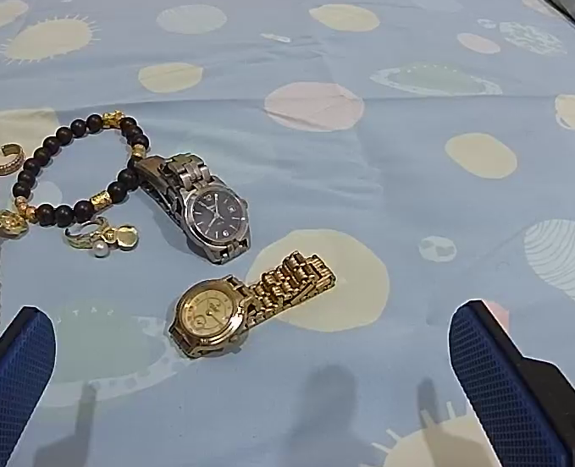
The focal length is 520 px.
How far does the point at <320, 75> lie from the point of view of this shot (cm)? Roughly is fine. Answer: 27 cm
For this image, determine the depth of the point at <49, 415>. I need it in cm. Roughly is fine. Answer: 14 cm
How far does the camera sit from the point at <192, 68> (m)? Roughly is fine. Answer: 0.27 m
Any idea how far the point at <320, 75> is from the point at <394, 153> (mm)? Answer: 72 mm
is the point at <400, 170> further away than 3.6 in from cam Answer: Yes
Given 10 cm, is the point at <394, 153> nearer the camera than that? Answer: No
